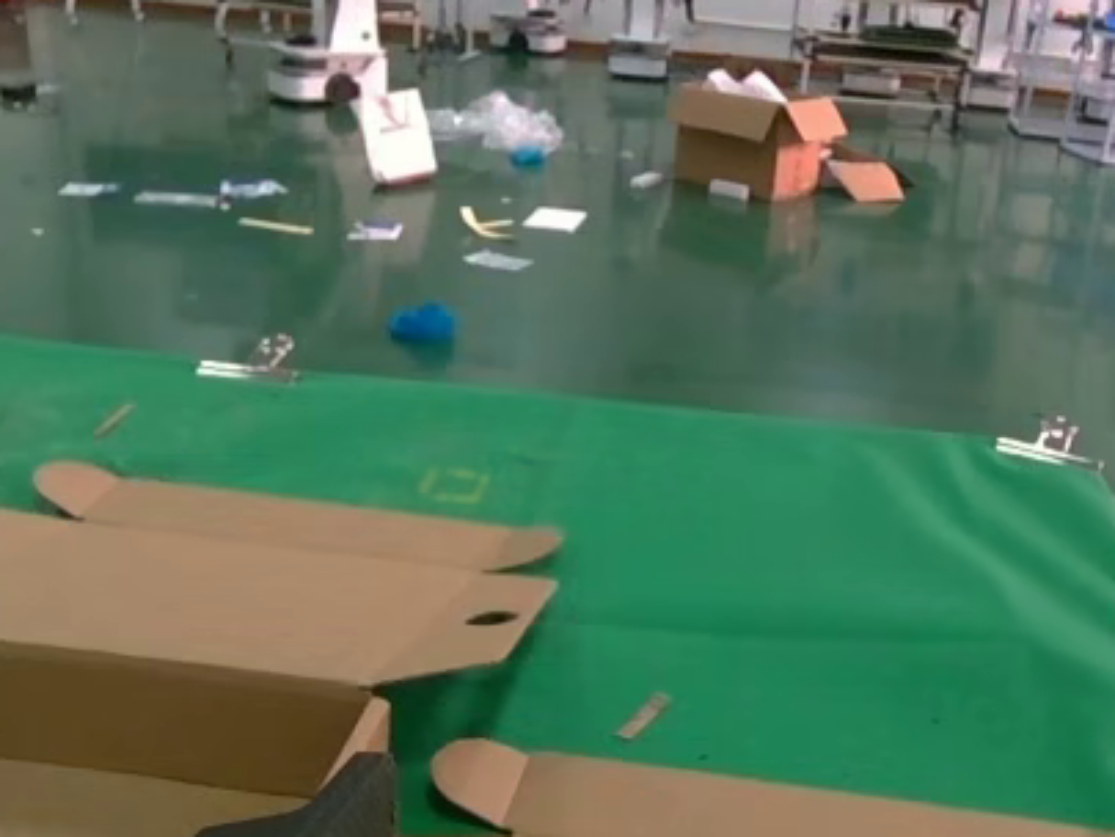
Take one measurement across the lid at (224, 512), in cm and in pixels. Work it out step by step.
True size ≈ 29.3 cm
Endpoints: (38, 486), (542, 557)
Size in the image = √((542 − 38)² + (557 − 486)²) = 509 px
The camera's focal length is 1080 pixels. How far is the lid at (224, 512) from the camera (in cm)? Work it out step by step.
Depth = focal length × true size / size in the image = 1080 × 29.3 / 509 = 62.2 cm
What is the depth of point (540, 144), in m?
4.761
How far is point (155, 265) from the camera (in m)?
3.009
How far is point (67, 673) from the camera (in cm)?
42.3
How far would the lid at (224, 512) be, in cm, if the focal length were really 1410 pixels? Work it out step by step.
Depth = focal length × true size / size in the image = 1410 × 29.3 / 509 = 81.2 cm
